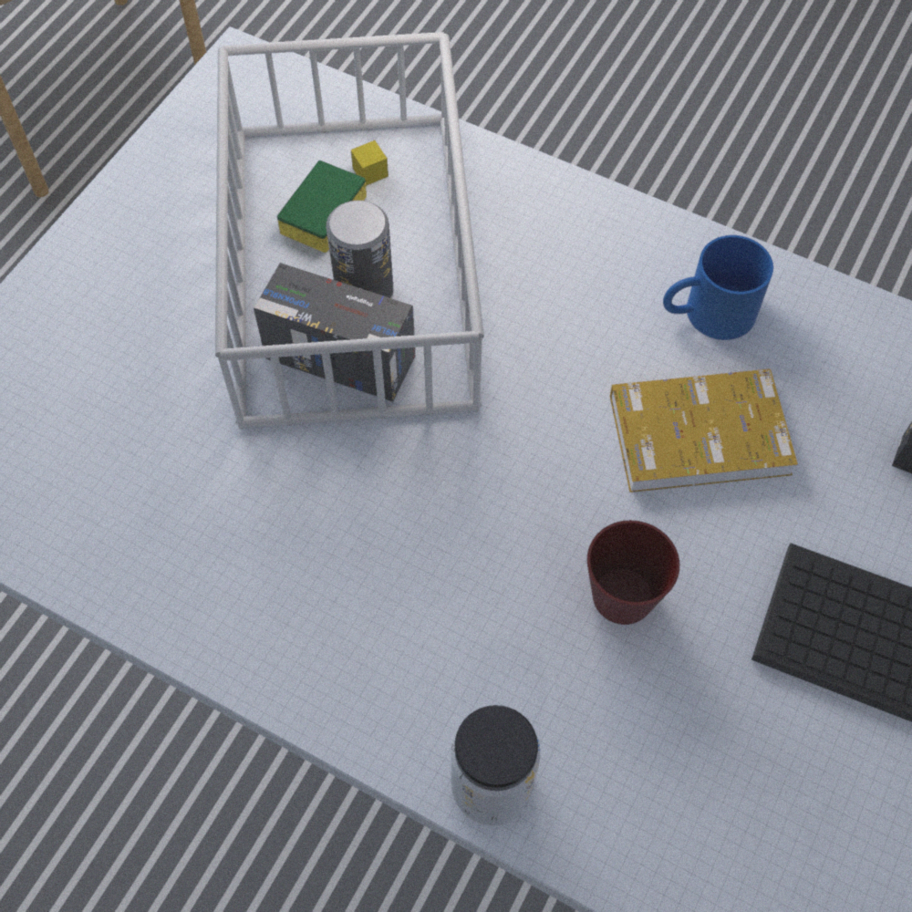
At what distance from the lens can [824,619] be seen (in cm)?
120.3

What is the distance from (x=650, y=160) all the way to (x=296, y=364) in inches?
52.19

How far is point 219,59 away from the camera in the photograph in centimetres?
139.5

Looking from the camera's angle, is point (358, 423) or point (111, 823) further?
point (111, 823)

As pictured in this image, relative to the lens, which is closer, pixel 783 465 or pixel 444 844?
pixel 783 465

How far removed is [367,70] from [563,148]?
1.471 ft

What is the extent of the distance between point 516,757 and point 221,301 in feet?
1.745

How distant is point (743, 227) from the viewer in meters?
2.372

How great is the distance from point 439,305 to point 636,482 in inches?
12.22

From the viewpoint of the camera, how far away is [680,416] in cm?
130.6

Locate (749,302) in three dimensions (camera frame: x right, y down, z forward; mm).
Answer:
(311, -163, 1324)

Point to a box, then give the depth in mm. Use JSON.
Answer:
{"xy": [335, 317], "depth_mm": 1280}

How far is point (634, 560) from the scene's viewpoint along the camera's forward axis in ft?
4.030

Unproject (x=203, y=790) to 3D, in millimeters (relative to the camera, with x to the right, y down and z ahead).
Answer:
(-374, 496, 1853)

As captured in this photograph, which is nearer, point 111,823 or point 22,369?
point 22,369

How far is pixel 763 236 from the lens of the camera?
7.748 feet

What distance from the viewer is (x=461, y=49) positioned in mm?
2601

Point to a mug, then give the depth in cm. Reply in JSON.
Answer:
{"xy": [728, 272], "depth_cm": 139.7}

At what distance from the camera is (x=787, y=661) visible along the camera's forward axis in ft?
3.890
